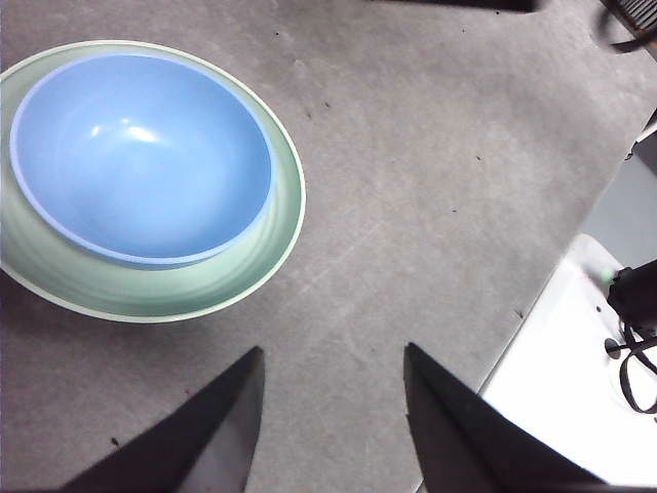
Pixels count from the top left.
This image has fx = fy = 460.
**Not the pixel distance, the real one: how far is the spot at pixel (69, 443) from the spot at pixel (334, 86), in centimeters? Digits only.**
33.6

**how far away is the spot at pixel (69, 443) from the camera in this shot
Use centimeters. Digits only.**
23.9

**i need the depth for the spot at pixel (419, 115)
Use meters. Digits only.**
0.460

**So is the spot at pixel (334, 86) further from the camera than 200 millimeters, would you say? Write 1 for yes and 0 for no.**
1

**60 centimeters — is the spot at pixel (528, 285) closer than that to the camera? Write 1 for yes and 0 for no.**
1

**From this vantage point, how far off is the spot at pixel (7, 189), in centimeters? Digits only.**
23.6

